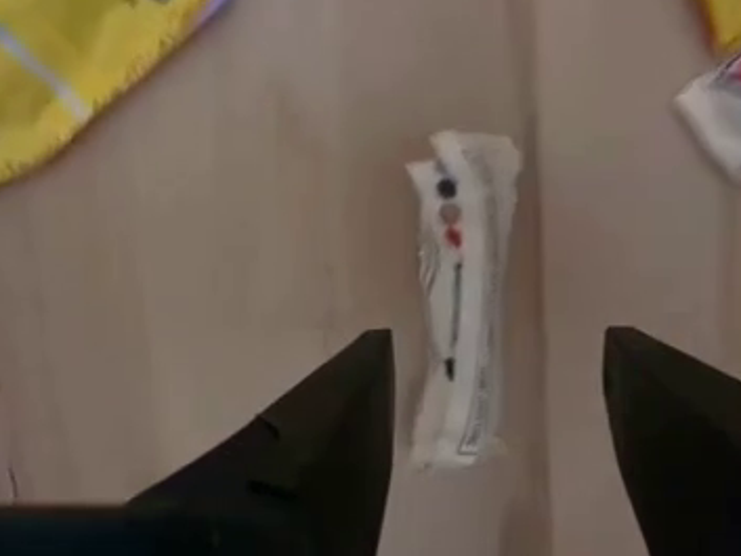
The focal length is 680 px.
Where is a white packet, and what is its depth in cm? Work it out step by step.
Location: (462, 181)
Endpoints: (464, 135), (464, 464)
Apparent size = 464 - 135 = 329 px
Real size ≈ 7.2 cm
Distance from the camera = focal length × real size / apparent size = 680 × 7.2 / 329 = 14.9 cm
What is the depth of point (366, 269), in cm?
15.8
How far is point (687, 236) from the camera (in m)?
0.169
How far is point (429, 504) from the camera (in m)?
0.169
